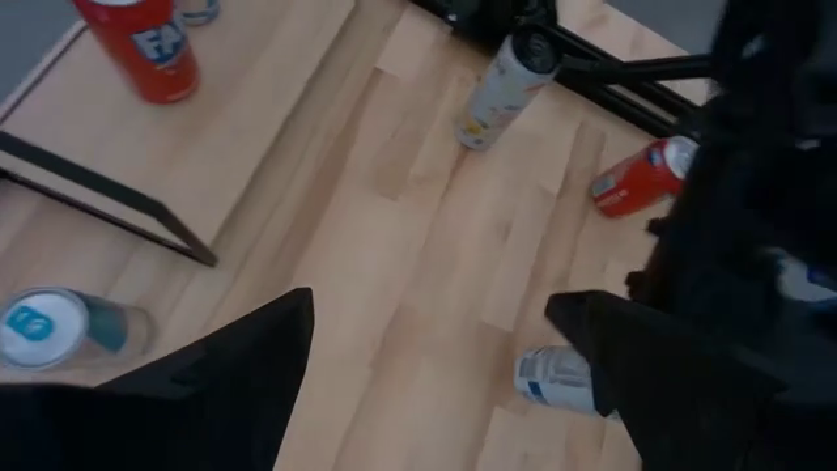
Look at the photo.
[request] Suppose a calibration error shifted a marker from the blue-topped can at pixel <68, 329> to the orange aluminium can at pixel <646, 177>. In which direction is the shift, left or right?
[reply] right
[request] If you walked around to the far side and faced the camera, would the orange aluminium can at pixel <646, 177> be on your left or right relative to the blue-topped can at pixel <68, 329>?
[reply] left
